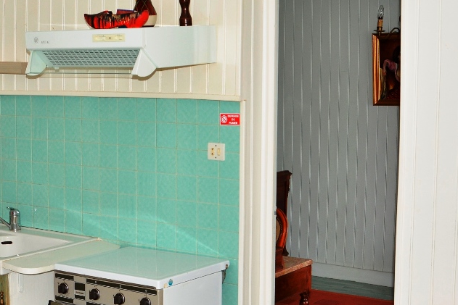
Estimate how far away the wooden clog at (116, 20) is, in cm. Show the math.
Endpoints: (84, 19), (149, 17)
Physical size ≈ 25.7 cm
Size in the image = √((149 − 84)² + (19 − 17)²) = 65 px
Focal length ≈ 850 px
Depth = focal length × physical size ÷ size in the image = 850 × 25.7 ÷ 65 = 336.1 cm
